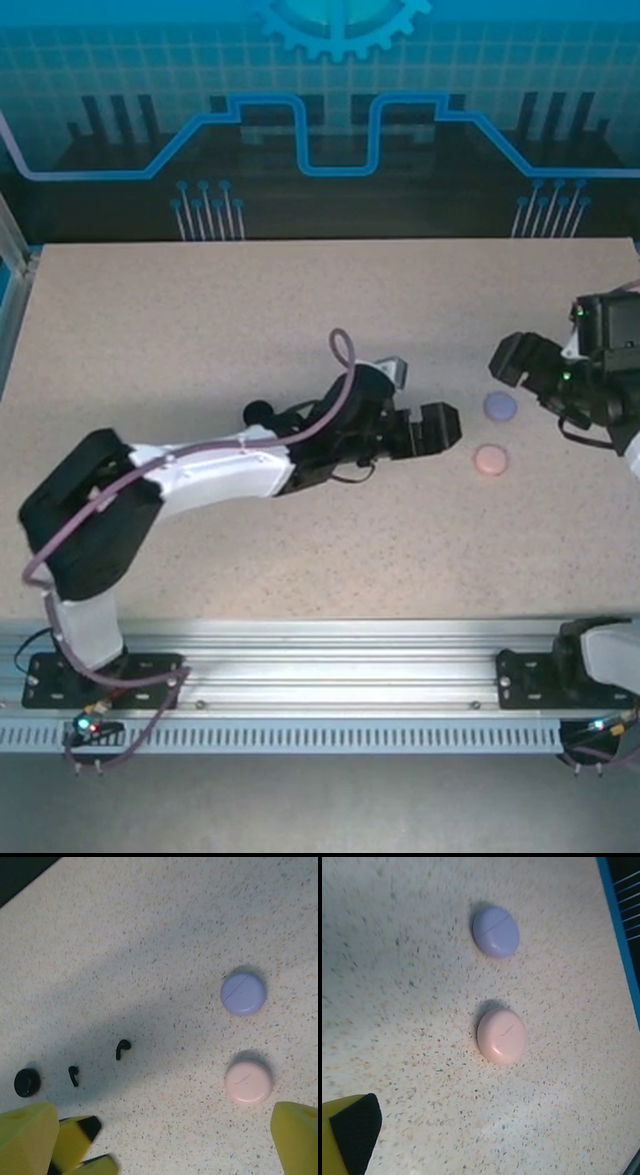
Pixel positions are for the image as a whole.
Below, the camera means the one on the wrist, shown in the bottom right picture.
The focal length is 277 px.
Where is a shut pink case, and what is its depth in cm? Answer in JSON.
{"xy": [501, 1036], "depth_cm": 23.0}
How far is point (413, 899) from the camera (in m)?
0.218
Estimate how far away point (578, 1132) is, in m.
0.312
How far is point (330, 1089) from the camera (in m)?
0.159
